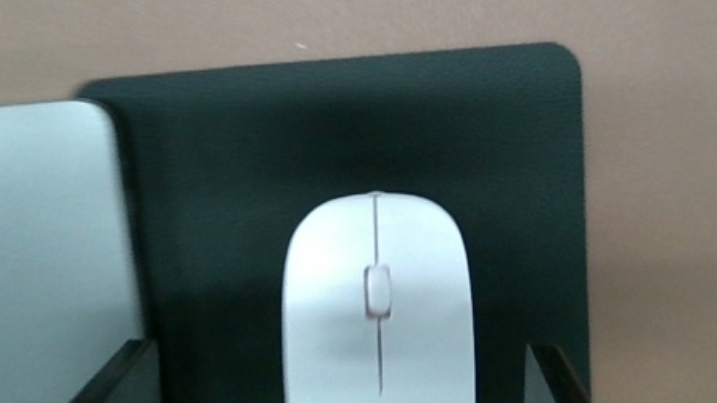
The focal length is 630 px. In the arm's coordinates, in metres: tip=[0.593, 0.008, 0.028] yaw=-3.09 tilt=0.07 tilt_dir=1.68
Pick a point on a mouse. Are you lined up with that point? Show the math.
Mouse: at (375, 283)
Going straight down, the gripper lands at: (349, 309)
Offset right in the picture ≈ 0.008 m
Offset up in the picture ≈ 0.009 m
Picture right, in the arm's axes = (cos(yaw), sin(yaw)) = (cos(-3.09), sin(-3.09)) = (-0.999, -0.052)
Picture up, in the arm's axes = (-sin(yaw), cos(yaw)) = (0.052, -0.999)
Move = offset right × picture right + offset up × picture up = 0.008 × (-0.999, -0.052) + 0.009 × (0.052, -0.999) = (-0.008, -0.009) m
New position = tip + move = (0.593, 0.008) + (-0.008, -0.009) = (0.585, -0.001) m
Length of the move = √((-0.008)² + (-0.009)²) = 0.012 m
Lined up (within 0.02 m)? 0.012 < 0.02, so yes
